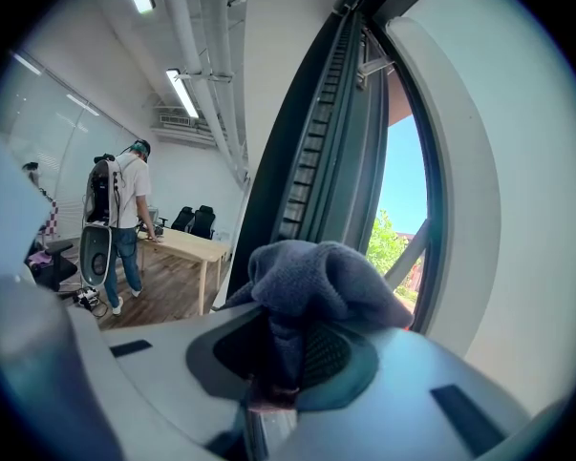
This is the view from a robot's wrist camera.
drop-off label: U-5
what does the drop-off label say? the drop-off label says U-5.
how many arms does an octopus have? an octopus has eight arms.
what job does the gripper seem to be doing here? it seems to be holding a cloth up by the window, maybe to wipe it.
Which one's further back, the cloth at pixel <317, 279> or the spot at pixel <179, 264>? the spot at pixel <179, 264>
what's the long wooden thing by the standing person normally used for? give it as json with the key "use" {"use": "working at or putting things on"}
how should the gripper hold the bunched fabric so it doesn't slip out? pinch it firmly through the folds
Order the spot at pixel <210, 295> and the spot at pixel <195, 180> by distance to the camera: which is closest? the spot at pixel <210, 295>
